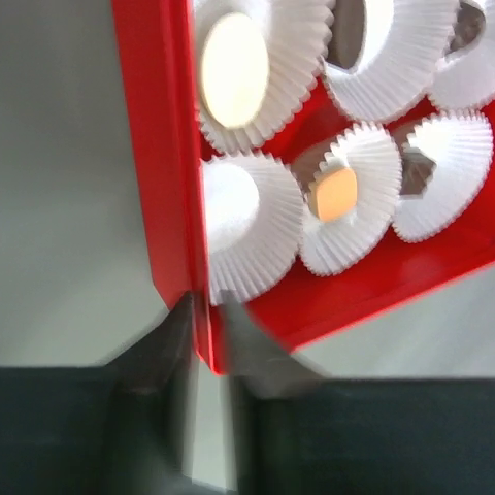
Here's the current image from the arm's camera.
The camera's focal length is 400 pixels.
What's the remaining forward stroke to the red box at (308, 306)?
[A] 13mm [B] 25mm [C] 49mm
[B]
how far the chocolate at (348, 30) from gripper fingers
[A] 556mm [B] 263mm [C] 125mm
[C]
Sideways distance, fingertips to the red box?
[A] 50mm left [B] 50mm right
[B]
